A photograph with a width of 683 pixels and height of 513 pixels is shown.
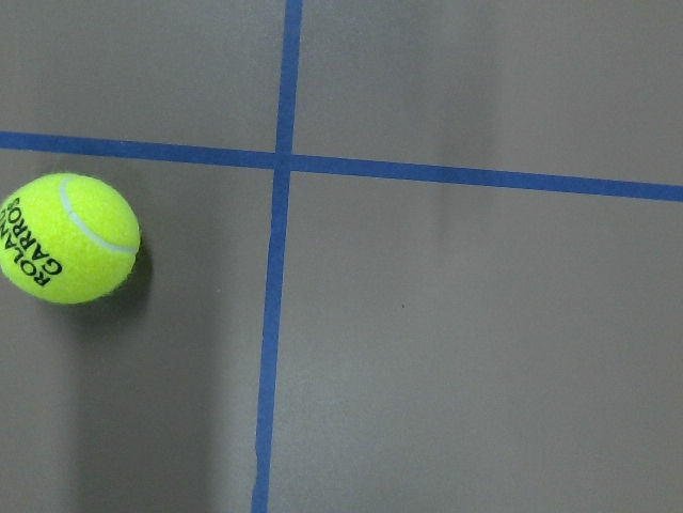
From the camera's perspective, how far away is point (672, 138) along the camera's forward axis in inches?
12.54

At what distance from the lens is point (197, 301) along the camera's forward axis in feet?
1.002

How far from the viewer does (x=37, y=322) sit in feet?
0.984

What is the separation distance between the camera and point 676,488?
13.22 inches

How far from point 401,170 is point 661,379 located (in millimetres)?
225

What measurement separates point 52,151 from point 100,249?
0.304 feet

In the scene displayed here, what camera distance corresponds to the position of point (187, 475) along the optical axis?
312 millimetres

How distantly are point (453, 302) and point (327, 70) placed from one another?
0.542 feet

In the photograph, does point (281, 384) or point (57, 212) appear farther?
point (281, 384)

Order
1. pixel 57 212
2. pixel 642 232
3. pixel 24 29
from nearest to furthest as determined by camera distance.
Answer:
pixel 57 212
pixel 24 29
pixel 642 232

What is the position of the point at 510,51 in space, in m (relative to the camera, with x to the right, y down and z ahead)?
(0.106, -0.127, 0.308)

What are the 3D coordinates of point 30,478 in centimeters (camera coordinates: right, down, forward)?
(-19.4, 13.9, 30.5)

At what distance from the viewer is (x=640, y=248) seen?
32.2 centimetres

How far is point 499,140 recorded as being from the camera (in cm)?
31.1

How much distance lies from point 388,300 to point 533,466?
14.9 centimetres

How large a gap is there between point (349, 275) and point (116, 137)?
6.44 inches

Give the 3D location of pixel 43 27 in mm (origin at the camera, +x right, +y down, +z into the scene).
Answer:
(-176, -134, 288)

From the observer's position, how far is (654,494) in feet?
1.099

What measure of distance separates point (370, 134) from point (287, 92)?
57 millimetres

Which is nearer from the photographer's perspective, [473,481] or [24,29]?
[24,29]

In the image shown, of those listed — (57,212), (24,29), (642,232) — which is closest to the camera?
(57,212)

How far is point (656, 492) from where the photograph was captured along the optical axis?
335 mm

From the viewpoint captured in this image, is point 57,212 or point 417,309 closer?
point 57,212
